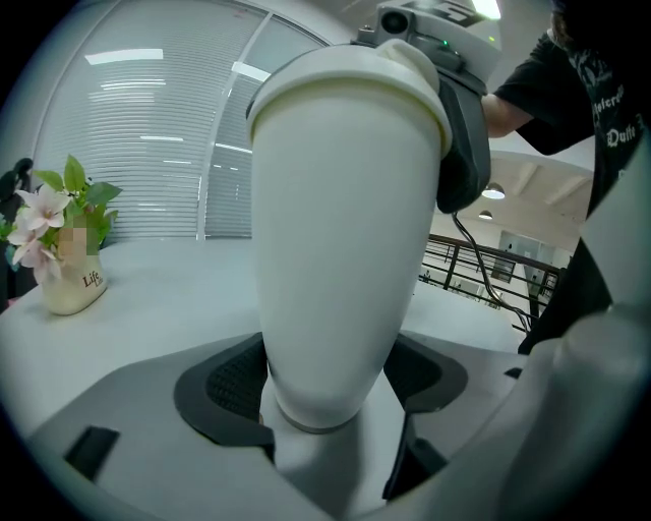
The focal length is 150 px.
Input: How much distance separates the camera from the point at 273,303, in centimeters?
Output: It's 8.2 cm away.
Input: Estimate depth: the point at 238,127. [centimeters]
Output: About 58.0 cm from the camera.
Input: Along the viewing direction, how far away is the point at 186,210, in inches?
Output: 21.6 in or so.
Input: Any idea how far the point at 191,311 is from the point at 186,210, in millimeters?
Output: I get 664 mm.
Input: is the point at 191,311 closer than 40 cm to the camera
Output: yes
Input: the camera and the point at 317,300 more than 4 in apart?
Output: no
